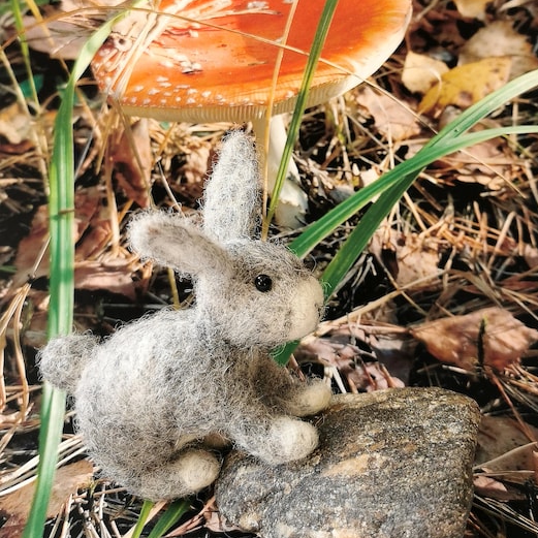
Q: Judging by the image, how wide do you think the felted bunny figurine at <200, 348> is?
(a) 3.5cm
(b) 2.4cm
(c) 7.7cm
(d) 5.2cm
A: c
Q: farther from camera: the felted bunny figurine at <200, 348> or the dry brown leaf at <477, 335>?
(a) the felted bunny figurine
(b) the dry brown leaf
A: b
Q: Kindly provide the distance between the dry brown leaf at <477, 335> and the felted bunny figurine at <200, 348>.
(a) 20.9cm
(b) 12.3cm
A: b
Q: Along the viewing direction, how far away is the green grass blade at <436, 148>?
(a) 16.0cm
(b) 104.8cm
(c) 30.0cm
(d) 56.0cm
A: c
